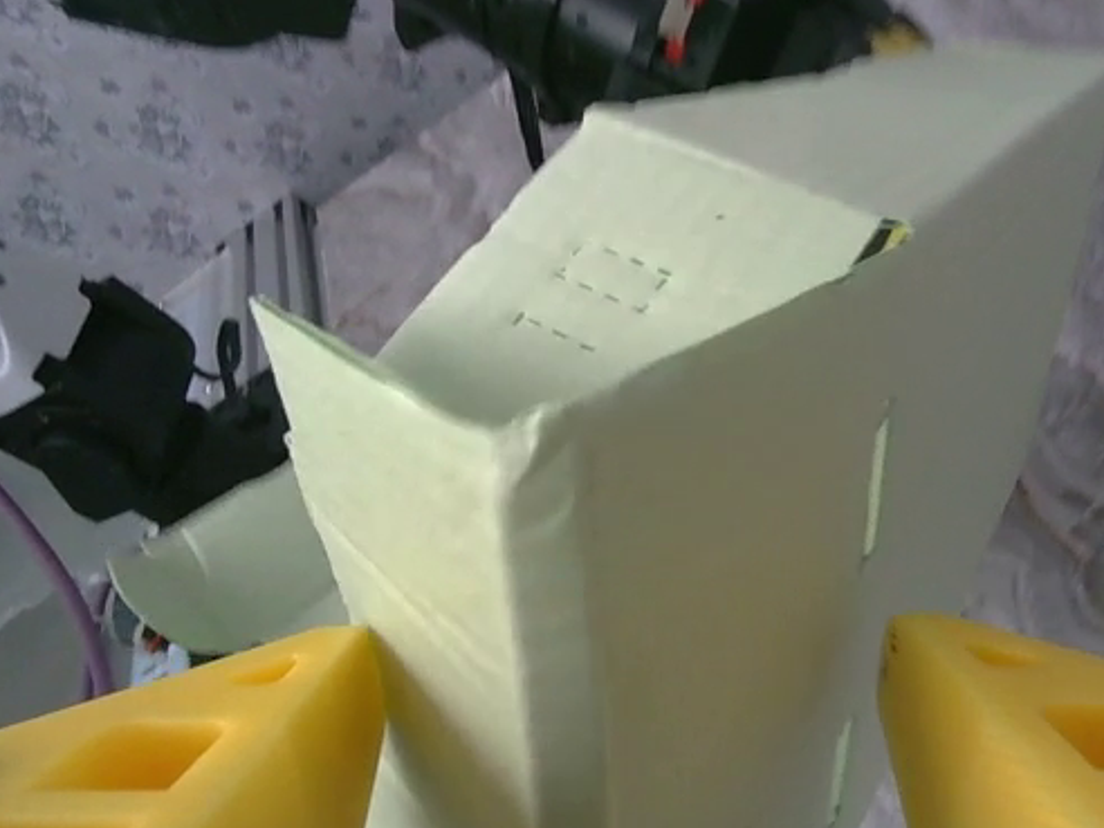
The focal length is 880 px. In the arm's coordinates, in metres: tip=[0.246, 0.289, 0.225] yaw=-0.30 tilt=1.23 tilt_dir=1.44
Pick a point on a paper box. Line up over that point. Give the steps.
Paper box: at (651, 517)
Where the gripper would land: (632, 660)
Gap right in the image ~ 0.016 m
Gap up in the image ~ -0.001 m
Image right, in the arm's axes = (cos(yaw), sin(yaw)) = (cos(-0.30), sin(-0.30)) = (0.955, -0.296)
Image up, in the arm's axes = (-sin(yaw), cos(yaw)) = (0.296, 0.955)
Move = gap right * image right + gap up * image up = 0.016 * (0.955, -0.296) + (-0.001) * (0.296, 0.955) = (0.015, -0.006) m
Target = tip + move = (0.246, 0.289) + (0.015, -0.006) = (0.261, 0.283) m
Length of the move = sqrt(0.015**2 + (-0.006)**2) = 0.016 m
Lined up already (within 0.02 m)? 0.016 < 0.02, so yes
